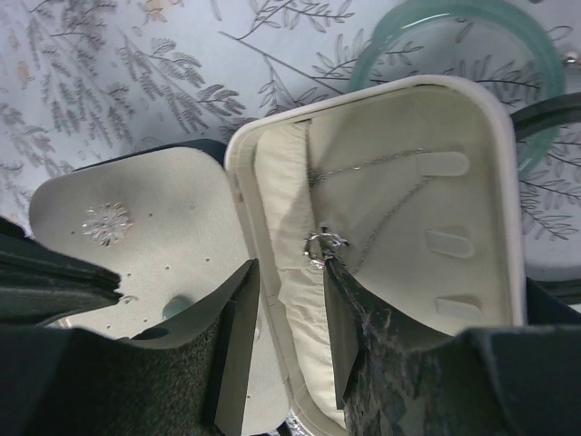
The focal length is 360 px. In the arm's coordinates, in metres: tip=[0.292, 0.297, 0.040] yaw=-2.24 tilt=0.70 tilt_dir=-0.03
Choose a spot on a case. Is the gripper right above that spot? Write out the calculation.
Case: at (448, 267)
Spot straight below the gripper: (303, 257)
Error right in the picture: about 0.060 m
Error up in the picture: about 0.010 m (measured in the arm's xy plane; from this camera angle, the point appears below the landing spot)
Picture right, in the arm's axes = (cos(yaw), sin(yaw)) = (cos(-2.24), sin(-2.24)) = (-0.620, -0.784)
Picture up, in the arm's axes = (-sin(yaw), cos(yaw)) = (0.784, -0.620)
Move = error right * picture right + error up * picture up = 0.060 * (-0.620, -0.784) + 0.010 * (0.784, -0.620) = (-0.029, -0.053) m
New position = tip + move = (0.292, 0.297) + (-0.029, -0.053) = (0.263, 0.244) m
Distance to move = sqrt((-0.029)^2 + (-0.053)^2) = 0.060 m
Lined up (within 0.02 m)? 0.060 >= 0.02, so no
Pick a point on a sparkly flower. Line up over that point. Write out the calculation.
Sparkly flower: at (107, 222)
Spot straight below the gripper: (303, 257)
Error right in the picture: about -0.084 m
Error up in the picture: about 0.013 m
Picture right, in the arm's axes = (cos(yaw), sin(yaw)) = (cos(-2.24), sin(-2.24)) = (-0.620, -0.784)
Picture up, in the arm's axes = (-sin(yaw), cos(yaw)) = (0.784, -0.620)
Move = error right * picture right + error up * picture up = -0.084 * (-0.620, -0.784) + 0.013 * (0.784, -0.620) = (0.062, 0.058) m
New position = tip + move = (0.292, 0.297) + (0.062, 0.058) = (0.354, 0.355) m
Distance to move = sqrt(0.062^2 + 0.058^2) = 0.085 m
Lined up already (within 0.02 m)? 0.085 >= 0.02, so no
